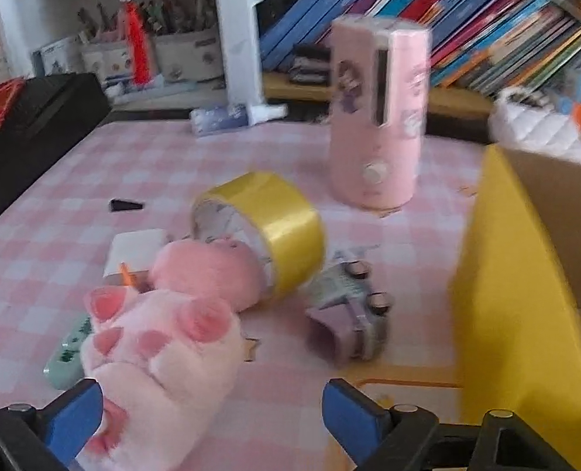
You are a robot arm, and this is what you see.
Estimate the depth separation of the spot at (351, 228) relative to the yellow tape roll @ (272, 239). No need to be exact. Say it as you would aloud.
thirteen centimetres
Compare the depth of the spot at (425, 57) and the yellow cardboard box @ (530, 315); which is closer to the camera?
the yellow cardboard box @ (530, 315)
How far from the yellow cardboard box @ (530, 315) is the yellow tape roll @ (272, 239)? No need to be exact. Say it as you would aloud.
fifteen centimetres
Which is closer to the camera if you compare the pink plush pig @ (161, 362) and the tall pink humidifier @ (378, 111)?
the pink plush pig
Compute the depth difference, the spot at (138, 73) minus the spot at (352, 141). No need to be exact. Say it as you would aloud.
seventeen centimetres
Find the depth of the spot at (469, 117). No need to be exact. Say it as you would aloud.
fifty-five centimetres
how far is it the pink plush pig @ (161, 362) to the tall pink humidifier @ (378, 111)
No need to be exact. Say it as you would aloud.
twenty-six centimetres
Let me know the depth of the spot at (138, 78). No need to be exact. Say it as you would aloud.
fifty-five centimetres
